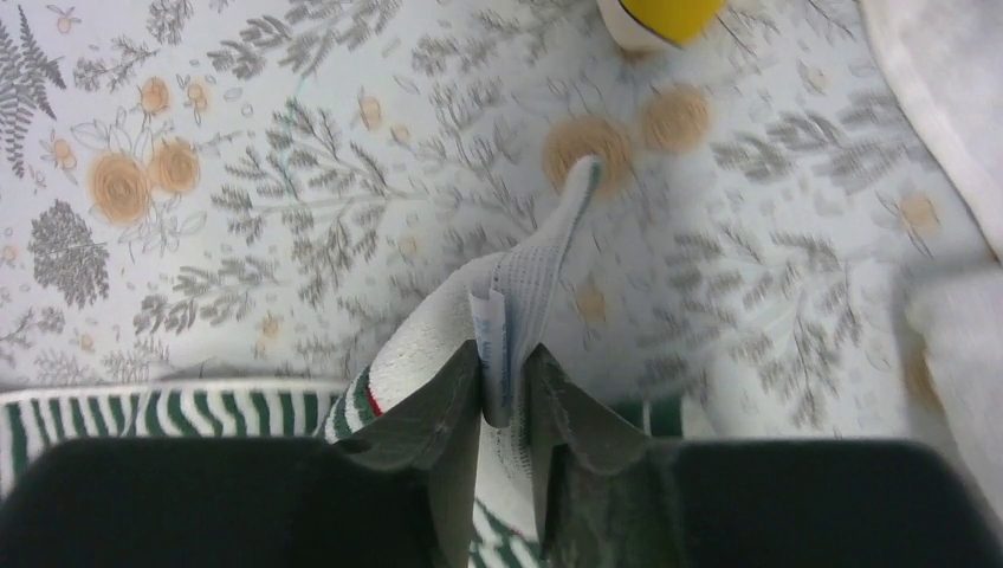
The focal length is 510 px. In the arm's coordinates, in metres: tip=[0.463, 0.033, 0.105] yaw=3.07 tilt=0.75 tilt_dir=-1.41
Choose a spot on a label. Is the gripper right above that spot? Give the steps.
Label: at (485, 307)
Going straight down, the gripper lands at: (503, 349)
Gap right in the image ≈ -0.005 m
Gap up in the image ≈ 0.013 m
Image right, in the arm's axes = (cos(yaw), sin(yaw)) = (cos(3.07), sin(3.07)) = (-0.997, 0.072)
Image up, in the arm's axes = (-sin(yaw), cos(yaw)) = (-0.072, -0.997)
Move = gap right × image right + gap up × image up = -0.005 × (-0.997, 0.072) + 0.013 × (-0.072, -0.997) = (0.004, -0.013) m
Goal = tip + move = (0.463, 0.033) + (0.004, -0.013) = (0.467, 0.020) m
Length of the move = √(0.004² + (-0.013)²) = 0.014 m
Lined up (within 0.02 m)? 0.014 < 0.02, so yes
